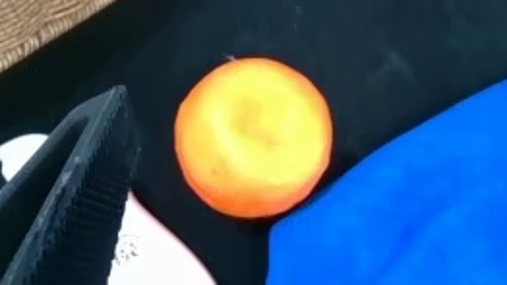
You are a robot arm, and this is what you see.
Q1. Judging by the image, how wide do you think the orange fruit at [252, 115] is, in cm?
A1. It measures about 7.2 cm.

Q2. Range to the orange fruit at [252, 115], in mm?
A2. That's 277 mm.

